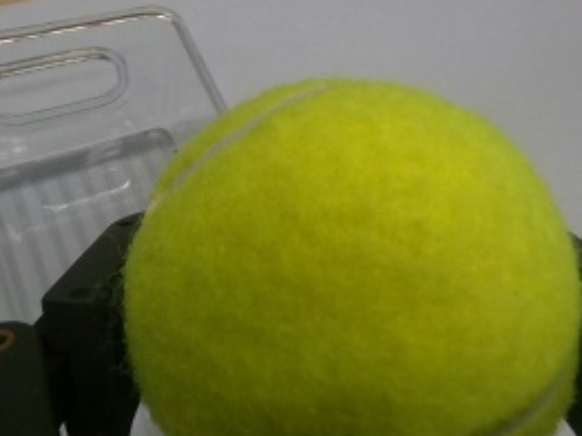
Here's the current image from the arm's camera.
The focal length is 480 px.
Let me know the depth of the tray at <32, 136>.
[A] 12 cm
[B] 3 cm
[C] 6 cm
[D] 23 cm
D
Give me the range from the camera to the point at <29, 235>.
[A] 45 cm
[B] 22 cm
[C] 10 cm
B
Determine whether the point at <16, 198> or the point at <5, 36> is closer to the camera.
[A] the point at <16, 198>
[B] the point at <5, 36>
B
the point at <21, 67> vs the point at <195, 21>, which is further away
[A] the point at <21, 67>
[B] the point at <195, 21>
B
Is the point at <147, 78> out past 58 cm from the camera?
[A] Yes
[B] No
B
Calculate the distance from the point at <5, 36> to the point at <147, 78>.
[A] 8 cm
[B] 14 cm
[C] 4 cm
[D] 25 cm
A
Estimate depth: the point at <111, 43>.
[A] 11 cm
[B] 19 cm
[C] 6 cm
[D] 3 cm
B
